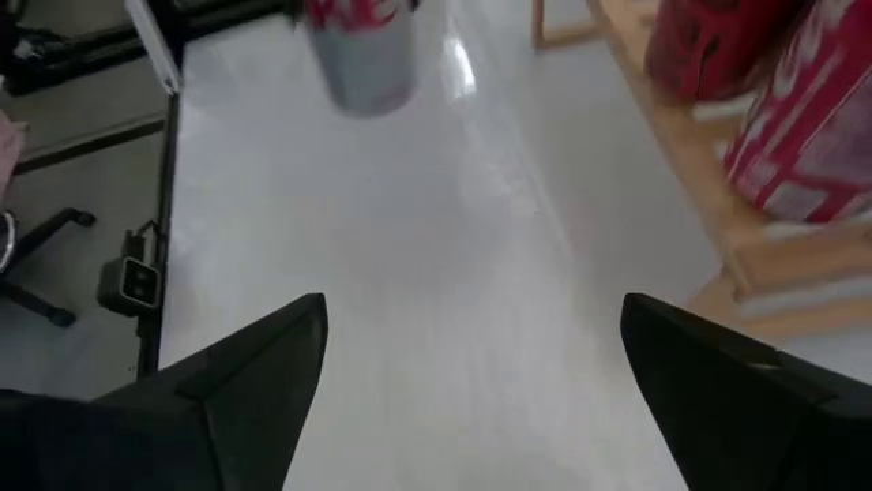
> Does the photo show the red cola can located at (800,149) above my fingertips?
Yes
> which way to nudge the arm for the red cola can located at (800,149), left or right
right
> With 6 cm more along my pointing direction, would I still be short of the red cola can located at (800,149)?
Yes
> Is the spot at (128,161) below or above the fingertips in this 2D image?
Above
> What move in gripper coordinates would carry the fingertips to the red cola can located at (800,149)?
13.4 cm right, 3.0 cm up, 8.2 cm forward
